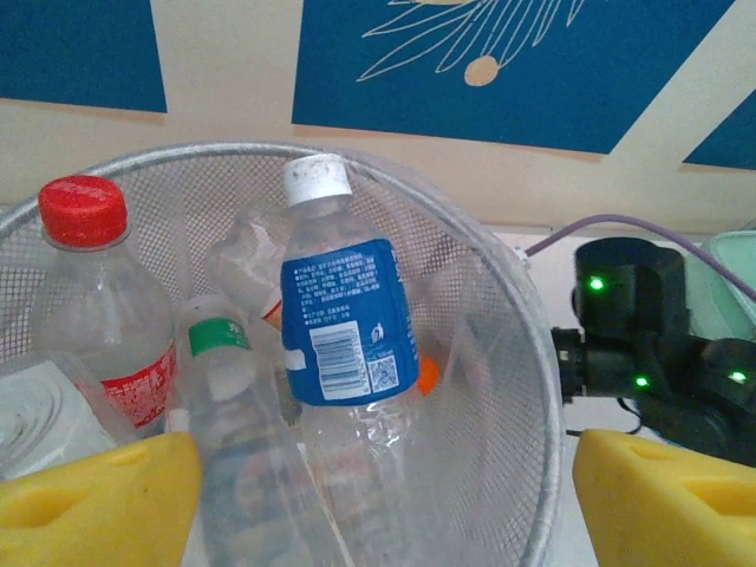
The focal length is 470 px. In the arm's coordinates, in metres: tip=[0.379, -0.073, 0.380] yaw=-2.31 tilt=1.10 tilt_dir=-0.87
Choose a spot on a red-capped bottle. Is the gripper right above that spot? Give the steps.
Red-capped bottle: at (89, 295)
Spot straight below the gripper: (318, 535)
Offset right in the image ≈ -0.108 m
Offset up in the image ≈ 0.089 m
Image right, in the arm's axes = (cos(yaw), sin(yaw)) = (cos(-2.31), sin(-2.31)) = (-0.674, -0.739)
Image up, in the arm's axes = (-sin(yaw), cos(yaw)) = (0.739, -0.674)
Move = offset right × image right + offset up × image up = -0.108 × (-0.674, -0.739) + 0.089 × (0.739, -0.674) = (0.139, 0.020) m
Goal = tip + move = (0.379, -0.073) + (0.139, 0.020) = (0.518, -0.053) m
Length of the move = √(0.139² + 0.020²) = 0.140 m
Lined up (within 0.02 m)? 0.140 ≥ 0.02, so no
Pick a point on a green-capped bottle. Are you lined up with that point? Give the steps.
Green-capped bottle: at (223, 356)
Spot straight below the gripper: (318, 535)
Offset right in the image ≈ -0.049 m
Offset up in the image ≈ 0.079 m
Image right, in the arm's axes = (cos(yaw), sin(yaw)) = (cos(-2.31), sin(-2.31)) = (-0.674, -0.739)
Image up, in the arm's axes = (-sin(yaw), cos(yaw)) = (0.739, -0.674)
Move = offset right × image right + offset up × image up = -0.049 × (-0.674, -0.739) + 0.079 × (0.739, -0.674) = (0.091, -0.017) m
Goal = tip + move = (0.379, -0.073) + (0.091, -0.017) = (0.470, -0.090) m
Length of the move = √(0.091² + (-0.017)²) = 0.093 m
Lined up (within 0.02 m)? 0.093 ≥ 0.02, so no
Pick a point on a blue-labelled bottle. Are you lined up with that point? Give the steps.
Blue-labelled bottle: at (347, 319)
Spot straight below the gripper: (318, 535)
Offset right in the image ≈ 0.003 m
Offset up in the image ≈ 0.076 m
Image right, in the arm's axes = (cos(yaw), sin(yaw)) = (cos(-2.31), sin(-2.31)) = (-0.674, -0.739)
Image up, in the arm's axes = (-sin(yaw), cos(yaw)) = (0.739, -0.674)
Move = offset right × image right + offset up × image up = 0.003 × (-0.674, -0.739) + 0.076 × (0.739, -0.674) = (0.054, -0.053) m
Goal = tip + move = (0.379, -0.073) + (0.054, -0.053) = (0.433, -0.126) m
Length of the move = √(0.054² + (-0.053)²) = 0.076 m
Lined up (within 0.02 m)? 0.076 ≥ 0.02, so no
